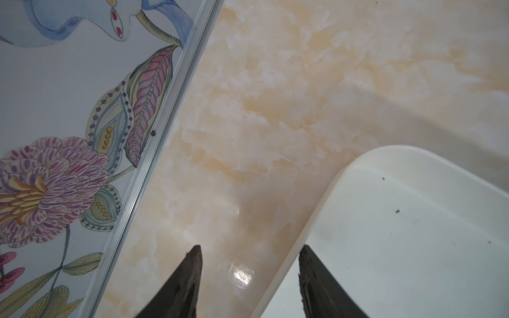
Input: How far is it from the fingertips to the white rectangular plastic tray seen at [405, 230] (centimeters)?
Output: around 9.7cm
